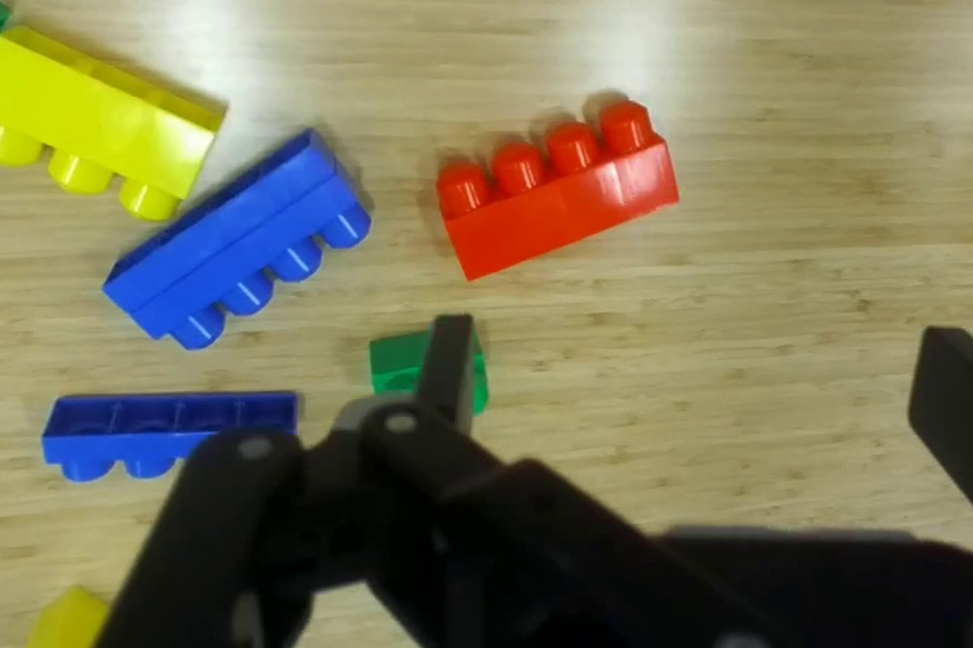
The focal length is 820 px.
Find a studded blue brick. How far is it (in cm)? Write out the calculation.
Location: (194, 277)
Edges: (135, 323), (346, 176)
Apparent size = √((346 − 135)² + (323 − 176)²) = 257 px
Real size ≈ 12.9 cm
Depth = focal length × real size / apparent size = 820 × 12.9 / 257 = 41.2 cm
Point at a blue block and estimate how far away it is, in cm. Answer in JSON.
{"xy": [135, 429], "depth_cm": 43.8}
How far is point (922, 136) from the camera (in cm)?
52.4
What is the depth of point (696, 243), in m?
0.52
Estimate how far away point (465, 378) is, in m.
0.13
